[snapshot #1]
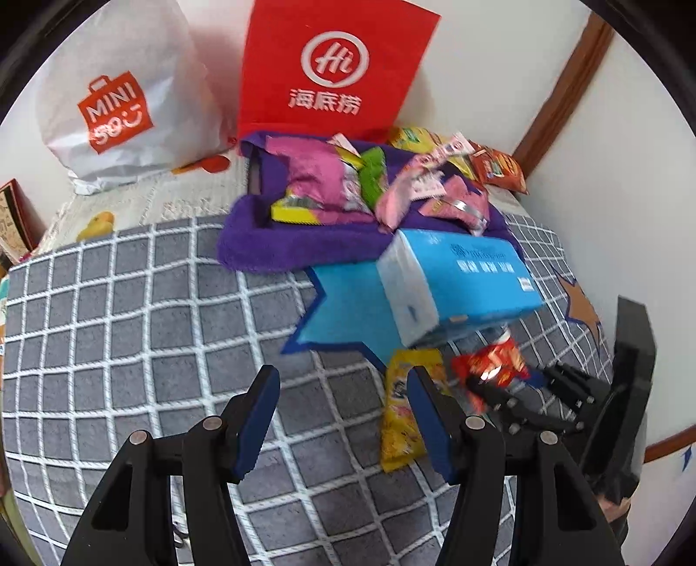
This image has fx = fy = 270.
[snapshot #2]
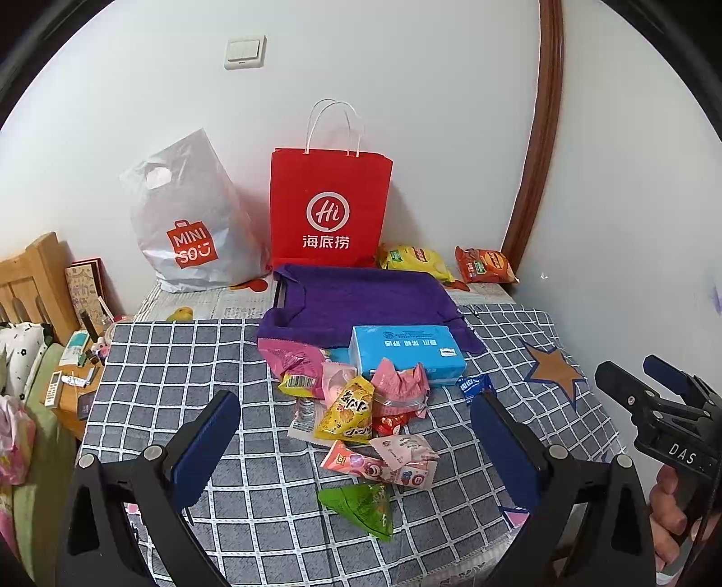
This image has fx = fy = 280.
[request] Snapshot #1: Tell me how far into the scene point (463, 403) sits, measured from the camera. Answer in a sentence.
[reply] The distance from the camera to point (463, 403) is 203 mm.
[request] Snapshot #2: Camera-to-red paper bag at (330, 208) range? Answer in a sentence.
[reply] The distance from the camera to the red paper bag at (330, 208) comes out to 513 mm.
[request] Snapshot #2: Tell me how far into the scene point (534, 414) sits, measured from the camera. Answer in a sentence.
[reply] Point (534, 414) is at a depth of 350 mm.
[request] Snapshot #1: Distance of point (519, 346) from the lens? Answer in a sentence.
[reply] Judging by eye, point (519, 346) is 256 mm from the camera.
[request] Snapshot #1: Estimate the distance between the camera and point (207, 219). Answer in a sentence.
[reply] The picture puts point (207, 219) at a depth of 227 mm.
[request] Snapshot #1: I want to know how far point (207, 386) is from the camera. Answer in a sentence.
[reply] Seen from the camera, point (207, 386) lies at a depth of 162 mm.
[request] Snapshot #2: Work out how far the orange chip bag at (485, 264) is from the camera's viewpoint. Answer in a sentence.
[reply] From the lens, the orange chip bag at (485, 264) is about 705 mm away.
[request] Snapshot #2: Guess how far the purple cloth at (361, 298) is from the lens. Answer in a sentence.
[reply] The depth of the purple cloth at (361, 298) is 557 mm.
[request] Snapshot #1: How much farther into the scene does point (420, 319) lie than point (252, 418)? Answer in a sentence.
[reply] The additional distance from the camera to point (420, 319), beyond point (252, 418), is 118 mm.
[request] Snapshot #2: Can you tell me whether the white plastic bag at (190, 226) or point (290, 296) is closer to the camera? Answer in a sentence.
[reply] Of the white plastic bag at (190, 226) and point (290, 296), nearest the camera position is the white plastic bag at (190, 226).
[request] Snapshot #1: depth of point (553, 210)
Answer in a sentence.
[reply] The z-distance from the camera to point (553, 210) is 514 mm.
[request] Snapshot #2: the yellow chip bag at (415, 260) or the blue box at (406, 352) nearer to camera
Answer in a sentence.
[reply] Looking at the yellow chip bag at (415, 260) and the blue box at (406, 352), what sits nearer the lens is the blue box.
